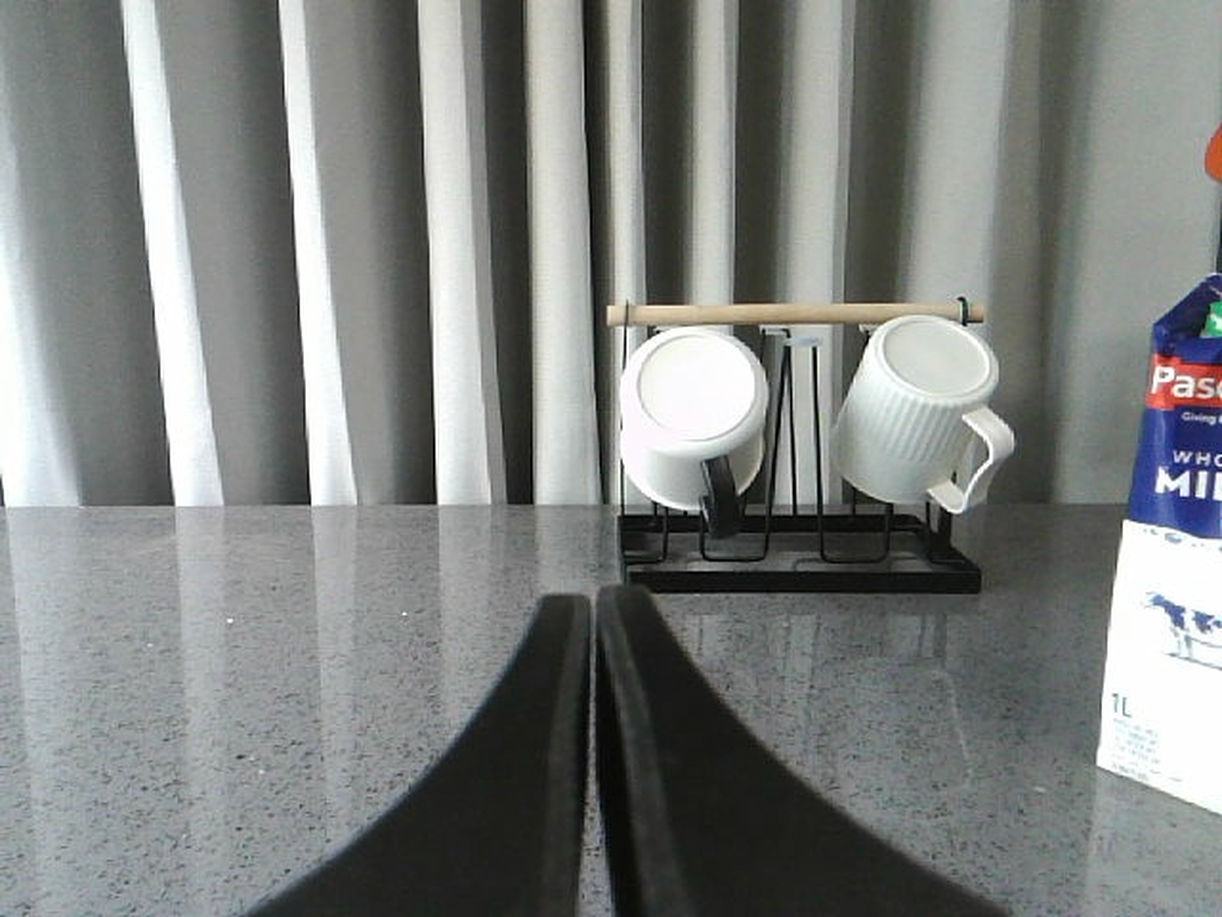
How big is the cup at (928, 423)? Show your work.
True size ≈ 11.5 cm
Endpoints: (897, 501), (967, 329)
Size in pixels = √((967 - 897)² + (501 - 329)²) = 186 px
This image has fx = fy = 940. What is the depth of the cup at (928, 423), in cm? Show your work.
Distance = focal length · true size / size in pixels = 940 · 11.5 / 186 = 58.1 cm
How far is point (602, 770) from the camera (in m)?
0.101
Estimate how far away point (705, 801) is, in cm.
6.9
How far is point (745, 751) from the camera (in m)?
0.077
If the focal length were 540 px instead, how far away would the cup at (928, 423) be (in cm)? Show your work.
Distance = focal length · true size / size in pixels = 540 · 11.5 / 186 = 33.4 cm
